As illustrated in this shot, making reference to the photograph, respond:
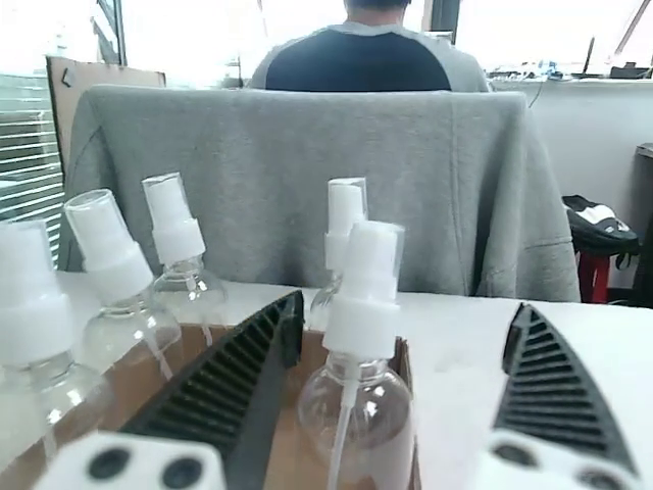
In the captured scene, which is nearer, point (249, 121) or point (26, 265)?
point (26, 265)

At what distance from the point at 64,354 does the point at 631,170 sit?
2.157m

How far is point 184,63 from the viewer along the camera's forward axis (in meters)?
1.768

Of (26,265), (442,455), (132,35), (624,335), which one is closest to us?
(26,265)

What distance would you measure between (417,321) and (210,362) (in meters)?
0.338

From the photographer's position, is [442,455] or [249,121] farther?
[249,121]

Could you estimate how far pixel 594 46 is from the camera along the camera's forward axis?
2.079m

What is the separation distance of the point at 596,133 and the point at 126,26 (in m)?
1.788

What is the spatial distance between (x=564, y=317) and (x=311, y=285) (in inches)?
9.73

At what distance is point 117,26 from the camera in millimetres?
1432

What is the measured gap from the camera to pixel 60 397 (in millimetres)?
154

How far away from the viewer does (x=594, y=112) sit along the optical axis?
1.857m

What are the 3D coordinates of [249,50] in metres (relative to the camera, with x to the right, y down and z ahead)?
(-0.410, -0.936, 2.217)

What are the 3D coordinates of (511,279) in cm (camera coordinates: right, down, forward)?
(18.0, 3.5, 47.0)

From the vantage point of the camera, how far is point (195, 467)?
72 mm

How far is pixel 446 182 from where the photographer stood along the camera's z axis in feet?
1.438

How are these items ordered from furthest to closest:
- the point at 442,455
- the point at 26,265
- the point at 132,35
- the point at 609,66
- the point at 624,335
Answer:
the point at 609,66 → the point at 132,35 → the point at 624,335 → the point at 442,455 → the point at 26,265

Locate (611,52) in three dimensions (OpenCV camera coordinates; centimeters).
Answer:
(124.4, -86.5, 206.7)

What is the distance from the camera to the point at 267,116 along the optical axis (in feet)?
1.403

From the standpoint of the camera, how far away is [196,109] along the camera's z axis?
1.426ft

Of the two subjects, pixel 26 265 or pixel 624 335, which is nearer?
pixel 26 265

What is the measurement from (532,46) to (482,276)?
6.733ft

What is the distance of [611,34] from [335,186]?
2.393 m
